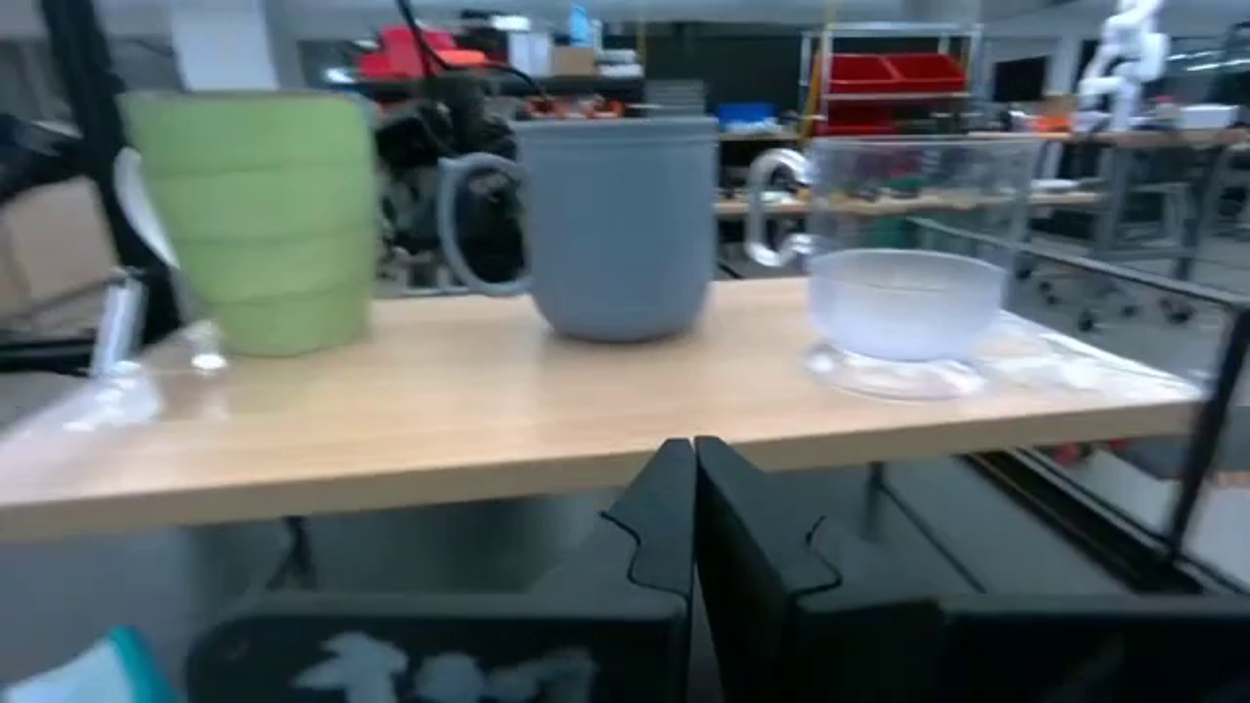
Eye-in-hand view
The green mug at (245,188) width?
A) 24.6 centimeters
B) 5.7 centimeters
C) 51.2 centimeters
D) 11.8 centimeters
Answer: D) 11.8 centimeters
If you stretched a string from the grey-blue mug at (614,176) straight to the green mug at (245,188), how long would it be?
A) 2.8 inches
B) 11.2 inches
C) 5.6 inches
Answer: C) 5.6 inches
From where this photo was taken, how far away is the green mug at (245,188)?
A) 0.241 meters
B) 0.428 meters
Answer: A) 0.241 meters
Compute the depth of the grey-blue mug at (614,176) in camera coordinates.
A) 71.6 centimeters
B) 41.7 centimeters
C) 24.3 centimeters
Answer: C) 24.3 centimeters
